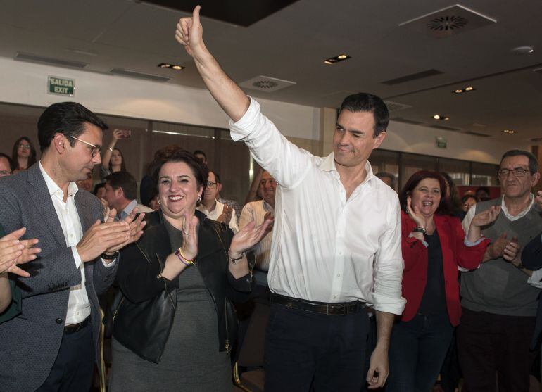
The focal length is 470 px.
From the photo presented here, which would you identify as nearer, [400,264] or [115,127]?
[400,264]

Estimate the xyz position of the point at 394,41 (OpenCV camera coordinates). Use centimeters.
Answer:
(148, -185, 568)

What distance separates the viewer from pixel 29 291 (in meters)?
1.73

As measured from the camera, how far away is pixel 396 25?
202 inches

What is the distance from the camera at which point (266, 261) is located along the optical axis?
3.97 m

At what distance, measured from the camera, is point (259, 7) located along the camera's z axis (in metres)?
4.52

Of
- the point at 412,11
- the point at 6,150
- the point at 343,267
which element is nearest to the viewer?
the point at 343,267

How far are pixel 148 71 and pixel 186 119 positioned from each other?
129cm

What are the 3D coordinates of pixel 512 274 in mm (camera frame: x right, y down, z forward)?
(1567, 513, 3080)

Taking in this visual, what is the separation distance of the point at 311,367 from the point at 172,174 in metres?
1.07

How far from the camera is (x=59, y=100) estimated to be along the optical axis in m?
7.24

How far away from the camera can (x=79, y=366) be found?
2.08 meters

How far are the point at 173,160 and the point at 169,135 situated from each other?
6273mm

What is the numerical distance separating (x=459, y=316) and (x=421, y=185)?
86cm

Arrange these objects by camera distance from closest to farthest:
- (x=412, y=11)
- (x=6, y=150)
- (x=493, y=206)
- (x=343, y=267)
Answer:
(x=343, y=267) < (x=493, y=206) < (x=412, y=11) < (x=6, y=150)

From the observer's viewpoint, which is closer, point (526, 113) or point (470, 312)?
point (470, 312)

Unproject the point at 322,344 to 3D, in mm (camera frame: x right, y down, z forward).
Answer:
(223, 640, 2041)

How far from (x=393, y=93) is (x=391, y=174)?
350 centimetres

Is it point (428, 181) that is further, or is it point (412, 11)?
point (412, 11)

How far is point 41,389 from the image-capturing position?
76.0 inches

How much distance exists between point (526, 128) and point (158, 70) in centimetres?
888

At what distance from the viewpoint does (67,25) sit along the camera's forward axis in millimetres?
5348

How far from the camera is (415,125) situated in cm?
1147
